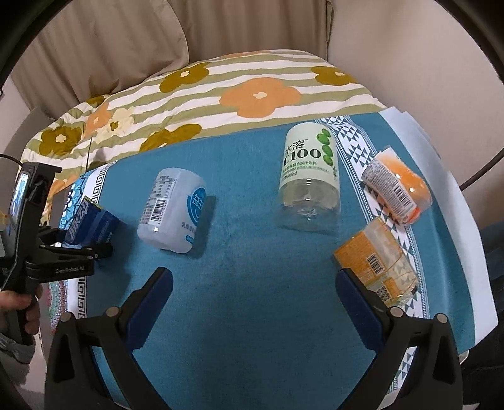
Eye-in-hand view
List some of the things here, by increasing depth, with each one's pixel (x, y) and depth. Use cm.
1. orange snack package: [405, 193], 15.9 cm
2. white plastic bottle: [169, 220], 16.3 cm
3. white plastic bottle: [309, 197], 17.3 cm
4. striped floral bedding: [227, 94], 63.6 cm

